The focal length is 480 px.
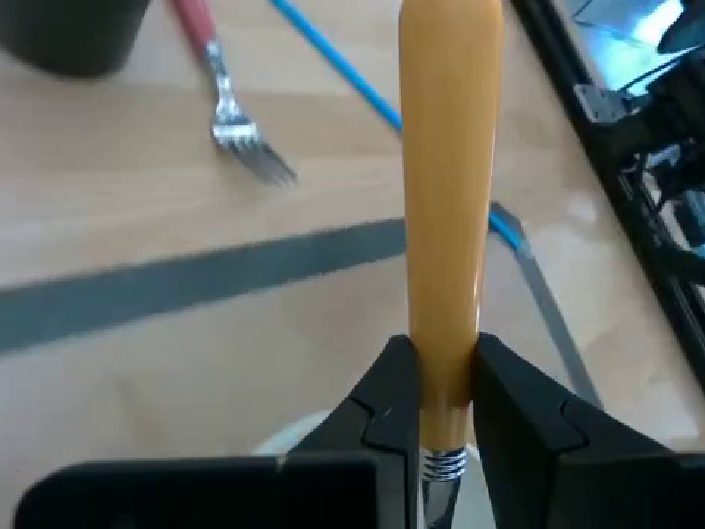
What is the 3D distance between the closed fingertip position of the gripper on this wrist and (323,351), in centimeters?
14.8

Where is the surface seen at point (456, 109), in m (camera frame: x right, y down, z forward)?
(0.017, -0.026, 0.078)

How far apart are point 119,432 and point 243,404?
0.162 ft

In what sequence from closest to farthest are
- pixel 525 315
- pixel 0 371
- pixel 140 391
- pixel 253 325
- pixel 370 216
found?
pixel 0 371, pixel 140 391, pixel 253 325, pixel 370 216, pixel 525 315

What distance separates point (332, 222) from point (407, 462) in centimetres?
22.7

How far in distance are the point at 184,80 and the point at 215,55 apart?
0.076ft

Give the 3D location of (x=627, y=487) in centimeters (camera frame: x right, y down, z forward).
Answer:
(2.6, 2.1, 4.2)

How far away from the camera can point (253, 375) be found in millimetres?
225

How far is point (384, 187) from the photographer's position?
31.8 centimetres

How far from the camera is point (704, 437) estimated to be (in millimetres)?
439

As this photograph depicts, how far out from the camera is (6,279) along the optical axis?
18.9 centimetres

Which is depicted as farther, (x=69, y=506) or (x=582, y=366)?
(x=582, y=366)

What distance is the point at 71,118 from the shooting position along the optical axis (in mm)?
225

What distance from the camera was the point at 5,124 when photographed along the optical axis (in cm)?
21.0

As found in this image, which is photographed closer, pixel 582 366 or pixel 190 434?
pixel 190 434

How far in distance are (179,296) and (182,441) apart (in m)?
0.06

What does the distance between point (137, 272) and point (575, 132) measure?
49.1 cm

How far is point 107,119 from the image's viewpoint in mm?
234

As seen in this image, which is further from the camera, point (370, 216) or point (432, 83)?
point (370, 216)

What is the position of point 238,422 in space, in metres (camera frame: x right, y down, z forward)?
(-0.050, 0.070, 0.214)

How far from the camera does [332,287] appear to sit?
0.876ft

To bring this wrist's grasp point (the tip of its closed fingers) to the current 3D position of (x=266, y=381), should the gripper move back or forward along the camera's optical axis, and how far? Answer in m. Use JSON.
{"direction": "forward", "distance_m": 0.120}

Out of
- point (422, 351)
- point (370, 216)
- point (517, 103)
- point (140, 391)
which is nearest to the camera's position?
point (422, 351)

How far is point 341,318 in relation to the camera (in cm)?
26.3

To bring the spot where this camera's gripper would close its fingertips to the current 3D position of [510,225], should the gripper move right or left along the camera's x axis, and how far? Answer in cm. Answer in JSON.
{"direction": "right", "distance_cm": 11.1}

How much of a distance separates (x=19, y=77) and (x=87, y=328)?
0.380ft

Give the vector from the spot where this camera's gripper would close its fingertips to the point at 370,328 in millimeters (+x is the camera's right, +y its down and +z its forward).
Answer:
(-9, 16, 163)
